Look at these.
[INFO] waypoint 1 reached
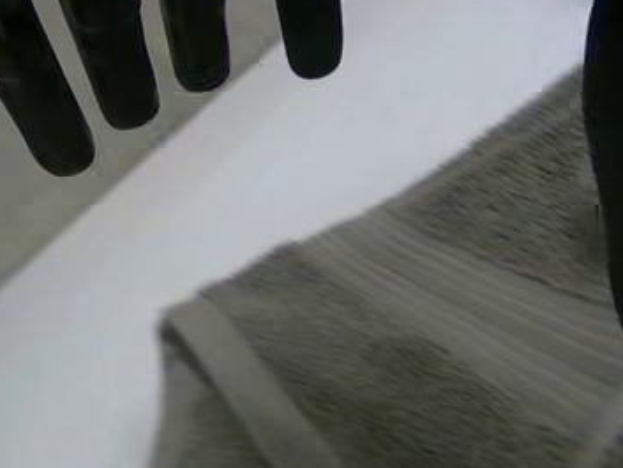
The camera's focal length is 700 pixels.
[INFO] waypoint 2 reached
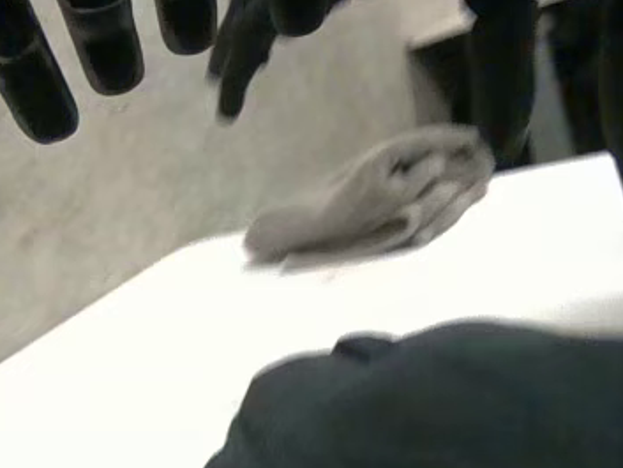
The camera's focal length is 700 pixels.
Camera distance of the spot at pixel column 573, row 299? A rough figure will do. around 0.43m
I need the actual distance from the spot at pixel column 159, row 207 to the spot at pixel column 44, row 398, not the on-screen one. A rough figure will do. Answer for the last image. around 0.45m
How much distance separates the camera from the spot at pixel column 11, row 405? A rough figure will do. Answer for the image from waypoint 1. around 0.41m
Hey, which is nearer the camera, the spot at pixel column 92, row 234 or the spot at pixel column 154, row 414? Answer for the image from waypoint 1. the spot at pixel column 154, row 414
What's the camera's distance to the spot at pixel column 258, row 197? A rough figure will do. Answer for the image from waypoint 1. around 0.45m
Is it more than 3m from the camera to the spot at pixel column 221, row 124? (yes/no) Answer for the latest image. no
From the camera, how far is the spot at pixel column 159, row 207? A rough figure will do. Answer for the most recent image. around 1.00m
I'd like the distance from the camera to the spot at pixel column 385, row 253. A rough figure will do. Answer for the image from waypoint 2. around 0.64m
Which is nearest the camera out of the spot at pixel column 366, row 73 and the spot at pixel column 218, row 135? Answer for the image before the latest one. the spot at pixel column 366, row 73
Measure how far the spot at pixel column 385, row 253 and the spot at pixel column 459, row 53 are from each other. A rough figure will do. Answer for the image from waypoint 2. around 1.42m
